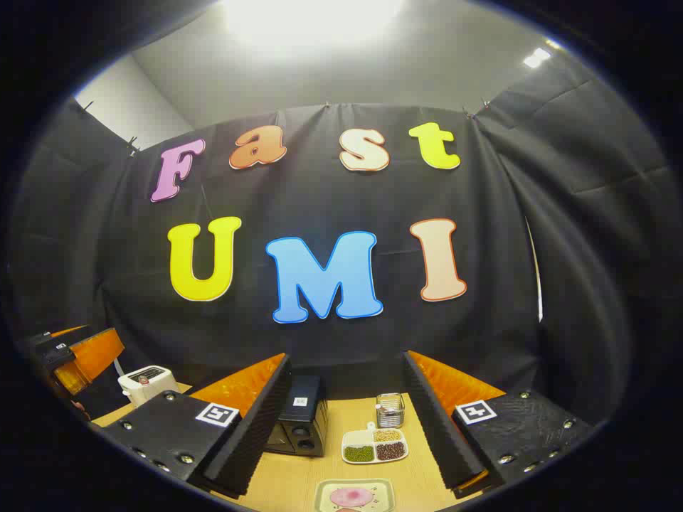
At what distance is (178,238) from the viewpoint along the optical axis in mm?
674

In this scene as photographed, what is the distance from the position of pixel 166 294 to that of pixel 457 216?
42.82 inches

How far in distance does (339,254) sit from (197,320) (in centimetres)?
55.7

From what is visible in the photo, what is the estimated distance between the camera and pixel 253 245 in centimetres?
68.1

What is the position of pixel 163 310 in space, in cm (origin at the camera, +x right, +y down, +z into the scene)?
(-66.3, 22.4, 63.7)

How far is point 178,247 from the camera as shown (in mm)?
671

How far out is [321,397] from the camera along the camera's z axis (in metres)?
0.47

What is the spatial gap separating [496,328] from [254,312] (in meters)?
0.83

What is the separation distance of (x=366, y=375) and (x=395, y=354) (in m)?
0.13

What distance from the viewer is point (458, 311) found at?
26.19 inches

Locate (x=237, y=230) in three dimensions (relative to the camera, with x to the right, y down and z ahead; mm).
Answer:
(-337, -97, 686)

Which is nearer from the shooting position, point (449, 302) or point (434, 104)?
point (449, 302)

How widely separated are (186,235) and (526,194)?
48.68 inches

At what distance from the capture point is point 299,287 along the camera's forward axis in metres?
0.67

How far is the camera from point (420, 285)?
2.221ft

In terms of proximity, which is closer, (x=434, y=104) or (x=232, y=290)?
(x=232, y=290)

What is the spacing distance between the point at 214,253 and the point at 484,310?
943 mm

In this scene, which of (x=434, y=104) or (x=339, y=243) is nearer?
(x=339, y=243)

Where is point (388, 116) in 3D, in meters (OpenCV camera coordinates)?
(0.191, -0.659, 0.773)

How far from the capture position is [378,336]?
657 mm

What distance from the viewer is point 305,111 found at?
30.19 inches
